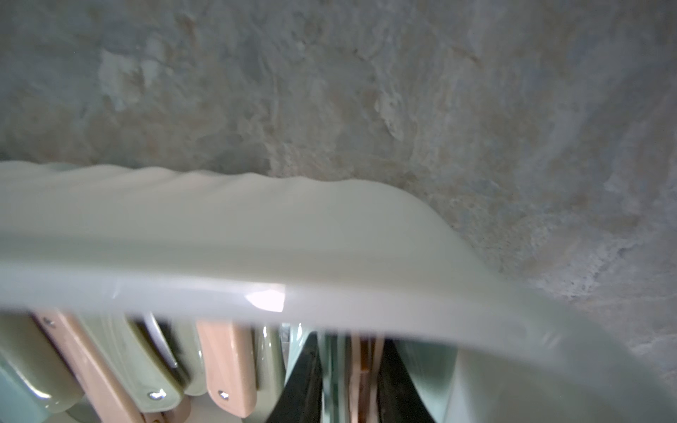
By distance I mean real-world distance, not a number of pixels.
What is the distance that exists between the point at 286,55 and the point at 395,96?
0.034 meters

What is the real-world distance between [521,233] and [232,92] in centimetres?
11.2

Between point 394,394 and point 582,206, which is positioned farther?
point 582,206

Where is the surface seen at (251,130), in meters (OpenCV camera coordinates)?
(-0.030, -0.024, 0.077)

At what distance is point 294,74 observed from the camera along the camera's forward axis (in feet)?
0.233

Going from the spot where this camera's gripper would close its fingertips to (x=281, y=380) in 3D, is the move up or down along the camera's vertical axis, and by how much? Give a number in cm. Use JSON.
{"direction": "down", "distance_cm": 1.9}

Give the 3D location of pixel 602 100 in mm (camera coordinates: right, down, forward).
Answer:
(79, -31, 72)

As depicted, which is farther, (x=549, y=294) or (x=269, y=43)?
(x=549, y=294)

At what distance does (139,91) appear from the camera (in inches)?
2.90

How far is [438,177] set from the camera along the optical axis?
0.271 ft

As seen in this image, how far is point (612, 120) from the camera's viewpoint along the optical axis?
74mm

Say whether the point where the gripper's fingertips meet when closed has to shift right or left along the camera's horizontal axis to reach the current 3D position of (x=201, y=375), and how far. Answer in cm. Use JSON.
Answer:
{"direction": "left", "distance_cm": 6.1}

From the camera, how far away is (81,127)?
7.8 cm

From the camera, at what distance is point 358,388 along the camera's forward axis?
0.078m

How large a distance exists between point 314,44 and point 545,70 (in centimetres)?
6.7

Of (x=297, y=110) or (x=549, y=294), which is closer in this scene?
(x=297, y=110)

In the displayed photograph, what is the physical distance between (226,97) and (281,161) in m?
0.024

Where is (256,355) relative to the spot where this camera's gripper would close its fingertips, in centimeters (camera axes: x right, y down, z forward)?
(-3.6, 0.5, 0.1)

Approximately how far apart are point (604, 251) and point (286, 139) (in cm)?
12.7

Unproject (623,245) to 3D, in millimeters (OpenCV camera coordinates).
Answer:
(108, 13, 91)

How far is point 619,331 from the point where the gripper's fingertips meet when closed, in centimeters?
12.8

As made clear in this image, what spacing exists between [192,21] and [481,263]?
122 millimetres

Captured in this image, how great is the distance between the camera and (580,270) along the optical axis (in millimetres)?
96

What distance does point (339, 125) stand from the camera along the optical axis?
0.251 ft

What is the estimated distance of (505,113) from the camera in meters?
0.074
